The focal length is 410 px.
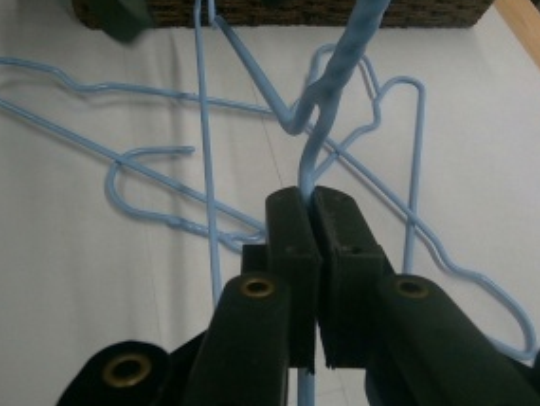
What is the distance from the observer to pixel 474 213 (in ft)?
0.995

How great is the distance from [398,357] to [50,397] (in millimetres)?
196

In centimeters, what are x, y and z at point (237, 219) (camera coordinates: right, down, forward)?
(-2.0, 1.0, 26.2)

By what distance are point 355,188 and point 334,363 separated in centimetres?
22.3

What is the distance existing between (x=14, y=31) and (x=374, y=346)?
0.334m

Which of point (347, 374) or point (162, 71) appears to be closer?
point (347, 374)

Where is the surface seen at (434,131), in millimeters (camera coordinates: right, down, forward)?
(134, -58, 334)

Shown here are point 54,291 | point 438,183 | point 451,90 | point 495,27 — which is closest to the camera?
point 54,291

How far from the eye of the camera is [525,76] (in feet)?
1.288

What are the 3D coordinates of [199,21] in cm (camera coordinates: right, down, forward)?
(-5.6, -14.5, 32.7)

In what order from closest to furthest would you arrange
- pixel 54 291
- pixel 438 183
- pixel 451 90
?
pixel 54 291
pixel 438 183
pixel 451 90

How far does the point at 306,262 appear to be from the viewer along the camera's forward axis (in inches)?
3.00

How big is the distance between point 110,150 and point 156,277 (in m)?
0.089

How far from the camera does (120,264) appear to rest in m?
0.233

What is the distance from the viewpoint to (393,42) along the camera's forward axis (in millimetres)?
376

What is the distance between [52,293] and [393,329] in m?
0.206

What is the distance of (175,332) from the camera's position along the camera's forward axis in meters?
0.222

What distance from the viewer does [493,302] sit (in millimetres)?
271

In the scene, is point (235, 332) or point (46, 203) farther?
point (46, 203)

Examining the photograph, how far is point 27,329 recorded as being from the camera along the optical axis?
20.7 cm

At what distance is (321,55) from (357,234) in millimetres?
295

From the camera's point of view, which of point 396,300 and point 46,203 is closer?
point 396,300

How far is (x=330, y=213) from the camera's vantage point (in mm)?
92
